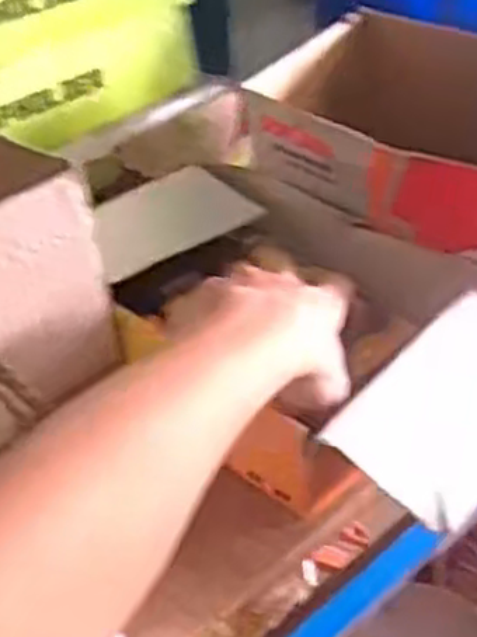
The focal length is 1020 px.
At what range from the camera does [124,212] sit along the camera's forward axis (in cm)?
69.8

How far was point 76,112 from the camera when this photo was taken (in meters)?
0.769

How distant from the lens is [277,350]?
1.337 feet

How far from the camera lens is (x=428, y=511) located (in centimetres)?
48.9

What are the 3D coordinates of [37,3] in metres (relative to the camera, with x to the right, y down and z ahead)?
(-0.135, -0.214, 0.723)

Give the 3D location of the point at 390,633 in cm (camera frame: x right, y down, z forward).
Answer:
(16.1, 33.5, 105.9)

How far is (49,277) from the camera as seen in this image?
525mm

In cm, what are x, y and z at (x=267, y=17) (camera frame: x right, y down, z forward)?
(3.0, -29.5, 101.8)

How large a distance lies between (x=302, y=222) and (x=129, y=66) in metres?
0.213

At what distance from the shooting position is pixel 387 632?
1.061 m

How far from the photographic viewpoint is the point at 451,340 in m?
0.545

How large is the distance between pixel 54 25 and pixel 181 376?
1.522 feet

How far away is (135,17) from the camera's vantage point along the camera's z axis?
2.575 feet

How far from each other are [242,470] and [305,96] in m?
0.311

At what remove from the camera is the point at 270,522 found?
546 mm
